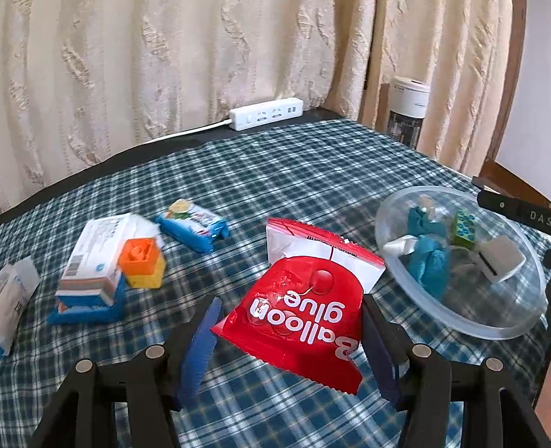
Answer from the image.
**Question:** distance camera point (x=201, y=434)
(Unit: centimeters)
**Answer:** 13.7 cm.

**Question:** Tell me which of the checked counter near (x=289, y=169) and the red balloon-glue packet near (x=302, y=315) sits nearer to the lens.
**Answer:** The red balloon-glue packet.

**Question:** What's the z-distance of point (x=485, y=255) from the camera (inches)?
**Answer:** 8.9 in.

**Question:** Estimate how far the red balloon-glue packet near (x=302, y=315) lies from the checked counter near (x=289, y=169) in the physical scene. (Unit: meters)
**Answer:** 0.326 m.

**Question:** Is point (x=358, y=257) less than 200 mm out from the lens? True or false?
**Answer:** True.

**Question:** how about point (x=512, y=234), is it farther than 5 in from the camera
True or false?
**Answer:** True.

